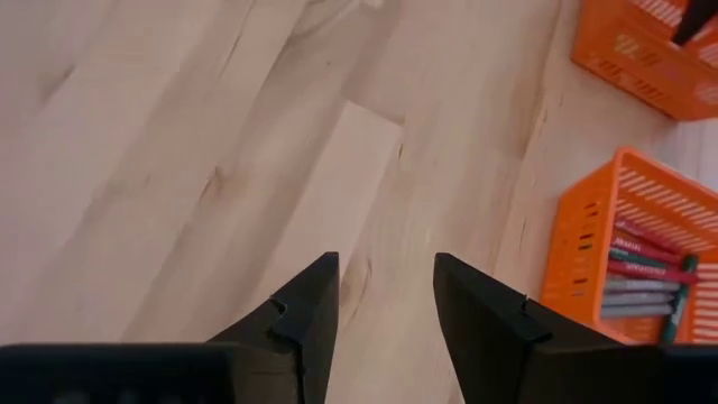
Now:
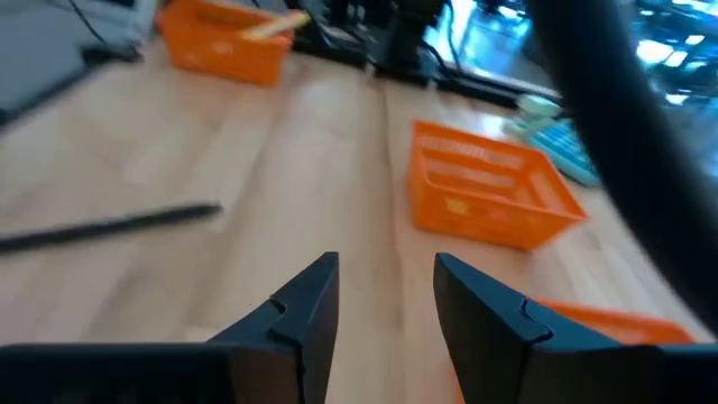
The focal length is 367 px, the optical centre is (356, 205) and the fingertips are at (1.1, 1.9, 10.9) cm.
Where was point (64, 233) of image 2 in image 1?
out of view
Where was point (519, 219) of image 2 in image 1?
[688, 82]
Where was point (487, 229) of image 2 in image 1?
[646, 83]
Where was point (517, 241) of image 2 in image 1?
[671, 108]
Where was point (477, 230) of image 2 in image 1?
[634, 81]
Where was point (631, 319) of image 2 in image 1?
out of view
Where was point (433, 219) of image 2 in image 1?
[591, 53]
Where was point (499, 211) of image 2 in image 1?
[670, 64]
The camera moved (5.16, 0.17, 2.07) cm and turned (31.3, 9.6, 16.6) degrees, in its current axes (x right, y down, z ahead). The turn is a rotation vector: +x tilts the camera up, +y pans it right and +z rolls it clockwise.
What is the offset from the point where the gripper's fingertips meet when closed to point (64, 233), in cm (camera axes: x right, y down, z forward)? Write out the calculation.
In image 1: out of view, so can't triangulate
Depth ≈ 23.4 cm
Right of the camera ≈ -18.9 cm
Down from the camera ≈ 1.8 cm
From the fingertips = (right, down, depth) − fingertips = (-18.9, 1.8, 23.4) − (1.1, 1.9, 10.9) = (-20.0, -0.1, 12.5) cm
If I closed now, would that point be between the fingertips? no
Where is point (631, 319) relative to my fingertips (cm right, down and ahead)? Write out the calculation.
In image 1: out of view, so can't triangulate
Depth ≈ 23.2 cm
Right of the camera ≈ 17.6 cm
Down from the camera ≈ 7.3 cm
From the fingertips = (right, down, depth) − fingertips = (17.6, 7.3, 23.2) − (1.1, 1.9, 10.9) = (16.5, 5.4, 12.3) cm
If I closed now, would that point be between the fingertips? no
